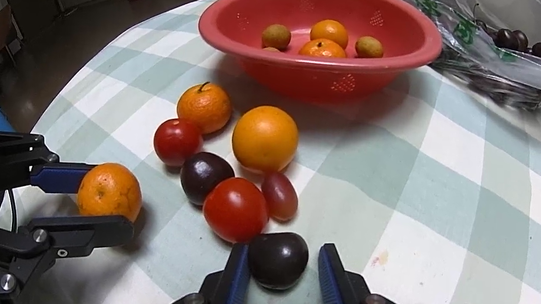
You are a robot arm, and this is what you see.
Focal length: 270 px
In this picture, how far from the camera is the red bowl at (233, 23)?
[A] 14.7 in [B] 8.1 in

B

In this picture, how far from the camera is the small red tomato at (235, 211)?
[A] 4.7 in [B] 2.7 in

A

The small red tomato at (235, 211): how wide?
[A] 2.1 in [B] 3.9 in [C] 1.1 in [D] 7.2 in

C

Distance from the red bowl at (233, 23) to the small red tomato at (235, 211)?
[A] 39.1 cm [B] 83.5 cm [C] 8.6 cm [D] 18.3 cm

D

